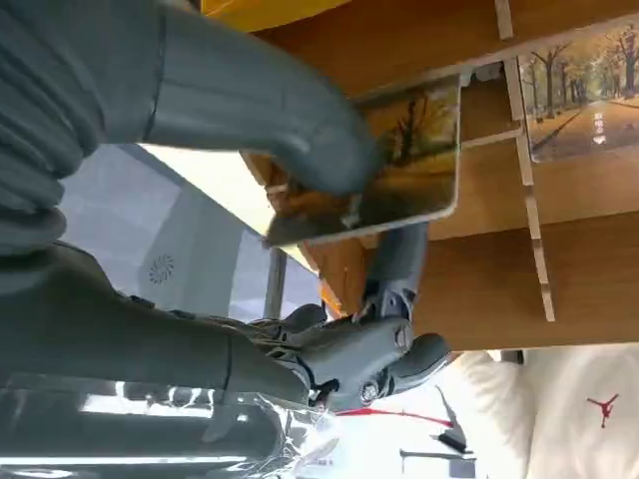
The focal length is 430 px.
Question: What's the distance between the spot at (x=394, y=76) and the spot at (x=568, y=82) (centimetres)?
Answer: 7.9 centimetres.

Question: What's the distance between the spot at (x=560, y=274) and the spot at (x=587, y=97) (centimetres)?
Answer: 8.3 centimetres.

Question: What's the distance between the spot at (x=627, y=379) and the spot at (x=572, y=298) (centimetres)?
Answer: 68.9 centimetres.

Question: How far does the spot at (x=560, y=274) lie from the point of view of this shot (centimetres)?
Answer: 19.9 centimetres.

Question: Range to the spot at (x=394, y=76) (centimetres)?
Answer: 13.5 centimetres.

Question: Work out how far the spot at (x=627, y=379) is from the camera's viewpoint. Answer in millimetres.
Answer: 697 millimetres.

